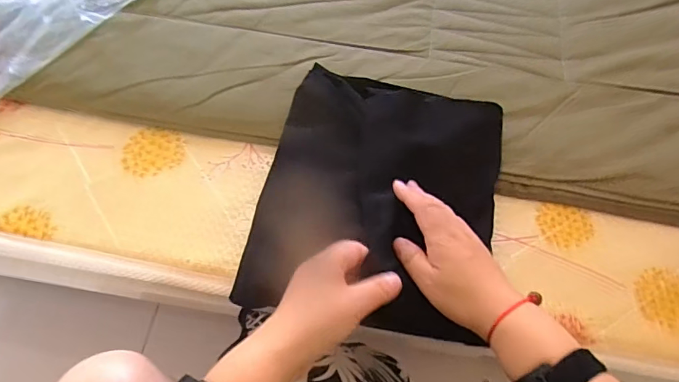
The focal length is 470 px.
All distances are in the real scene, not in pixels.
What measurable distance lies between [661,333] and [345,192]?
329 mm

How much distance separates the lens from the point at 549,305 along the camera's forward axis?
1.511ft

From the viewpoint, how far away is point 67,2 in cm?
58.0

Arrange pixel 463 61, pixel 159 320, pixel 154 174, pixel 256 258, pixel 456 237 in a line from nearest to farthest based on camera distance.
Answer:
pixel 456 237
pixel 256 258
pixel 154 174
pixel 463 61
pixel 159 320

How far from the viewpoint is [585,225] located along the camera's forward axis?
509 millimetres

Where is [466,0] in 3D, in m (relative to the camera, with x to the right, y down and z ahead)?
(0.174, -0.262, 0.650)

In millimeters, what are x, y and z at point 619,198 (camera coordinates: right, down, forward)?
(311, 9, 526)

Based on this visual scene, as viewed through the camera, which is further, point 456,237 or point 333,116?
point 333,116

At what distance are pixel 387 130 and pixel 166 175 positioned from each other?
247 millimetres

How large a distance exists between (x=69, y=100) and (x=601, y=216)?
61.5 centimetres

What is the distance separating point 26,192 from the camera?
0.50 meters

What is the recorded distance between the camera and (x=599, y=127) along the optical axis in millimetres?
555

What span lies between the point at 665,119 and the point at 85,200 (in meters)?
0.66

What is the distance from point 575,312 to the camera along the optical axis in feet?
1.51

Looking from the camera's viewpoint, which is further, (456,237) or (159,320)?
(159,320)

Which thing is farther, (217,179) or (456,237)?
(217,179)

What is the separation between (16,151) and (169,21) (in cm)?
23.7

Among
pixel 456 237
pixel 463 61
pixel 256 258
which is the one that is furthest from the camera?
pixel 463 61

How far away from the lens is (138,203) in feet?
1.64

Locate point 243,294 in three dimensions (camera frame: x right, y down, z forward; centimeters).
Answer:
(-9.1, 9.9, 45.1)

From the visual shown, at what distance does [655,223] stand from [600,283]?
105mm

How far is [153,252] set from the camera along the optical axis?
1.549 feet

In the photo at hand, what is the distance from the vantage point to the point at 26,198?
493mm
